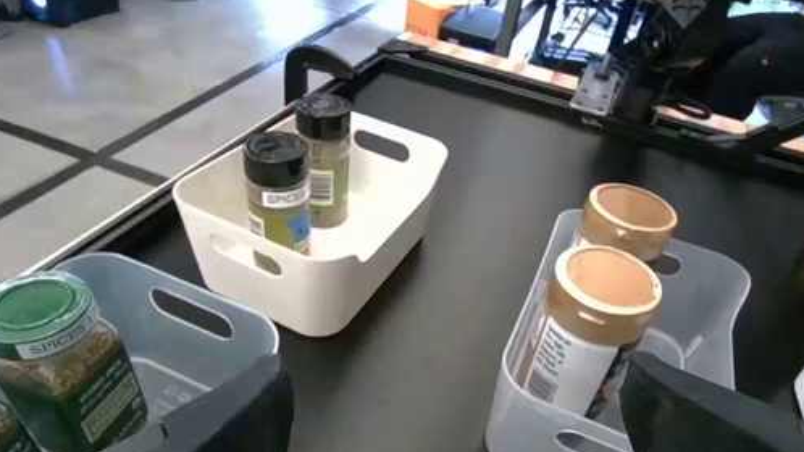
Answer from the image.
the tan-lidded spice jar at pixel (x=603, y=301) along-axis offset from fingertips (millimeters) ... 172
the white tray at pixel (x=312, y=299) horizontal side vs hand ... left
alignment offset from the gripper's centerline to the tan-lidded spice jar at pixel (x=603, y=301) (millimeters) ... 96 right, 48 down
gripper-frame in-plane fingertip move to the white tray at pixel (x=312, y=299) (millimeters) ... 77 left, 72 down
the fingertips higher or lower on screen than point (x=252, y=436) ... higher
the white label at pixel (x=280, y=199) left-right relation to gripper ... left
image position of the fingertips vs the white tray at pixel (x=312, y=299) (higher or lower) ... lower
